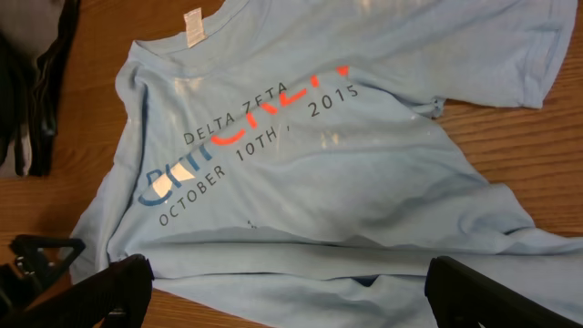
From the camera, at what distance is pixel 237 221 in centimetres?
35.8

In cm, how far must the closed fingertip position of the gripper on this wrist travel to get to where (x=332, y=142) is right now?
23.2

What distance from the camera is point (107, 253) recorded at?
414 mm

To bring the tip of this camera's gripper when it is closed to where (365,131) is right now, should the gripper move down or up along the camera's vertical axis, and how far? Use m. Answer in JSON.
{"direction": "up", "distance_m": 0.067}

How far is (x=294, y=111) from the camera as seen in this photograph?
0.320m

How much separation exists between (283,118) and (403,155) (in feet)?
0.431

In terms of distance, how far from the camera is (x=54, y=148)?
0.451 metres

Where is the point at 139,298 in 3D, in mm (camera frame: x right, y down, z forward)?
(-45, 41, 88)

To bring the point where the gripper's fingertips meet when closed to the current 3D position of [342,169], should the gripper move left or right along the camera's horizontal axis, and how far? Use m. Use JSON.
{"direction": "right", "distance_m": 0.058}

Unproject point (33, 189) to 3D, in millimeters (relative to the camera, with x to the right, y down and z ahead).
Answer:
(-403, 41, 461)

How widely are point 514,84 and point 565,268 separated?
0.172 m

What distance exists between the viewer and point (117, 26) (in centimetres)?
42.6

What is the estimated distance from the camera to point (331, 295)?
0.313m

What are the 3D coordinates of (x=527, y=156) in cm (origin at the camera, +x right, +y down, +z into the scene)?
(22.4, -0.6, 27.4)

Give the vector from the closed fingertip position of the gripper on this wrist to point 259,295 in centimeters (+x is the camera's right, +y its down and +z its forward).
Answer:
(-3.4, 11.7, 24.1)

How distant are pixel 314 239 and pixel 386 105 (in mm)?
162

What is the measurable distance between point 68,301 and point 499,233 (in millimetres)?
327

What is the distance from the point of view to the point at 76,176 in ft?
1.430

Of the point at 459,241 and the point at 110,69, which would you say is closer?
the point at 459,241

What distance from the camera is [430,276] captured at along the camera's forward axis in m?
0.095

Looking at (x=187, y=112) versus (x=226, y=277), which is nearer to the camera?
(x=226, y=277)

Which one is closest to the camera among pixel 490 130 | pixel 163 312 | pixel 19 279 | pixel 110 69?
pixel 490 130

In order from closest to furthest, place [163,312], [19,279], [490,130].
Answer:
[490,130], [19,279], [163,312]

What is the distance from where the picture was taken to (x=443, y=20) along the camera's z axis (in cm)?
30.0

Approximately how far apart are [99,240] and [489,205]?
0.483 metres

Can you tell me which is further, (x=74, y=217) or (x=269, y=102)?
(x=74, y=217)

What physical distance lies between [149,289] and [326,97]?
0.837ft
